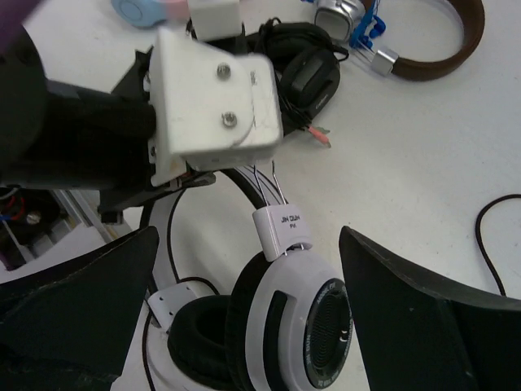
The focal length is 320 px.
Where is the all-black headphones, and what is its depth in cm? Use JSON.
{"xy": [301, 50], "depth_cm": 36.2}
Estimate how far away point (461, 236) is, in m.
0.350
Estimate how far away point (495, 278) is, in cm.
32.8
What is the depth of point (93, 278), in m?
0.093
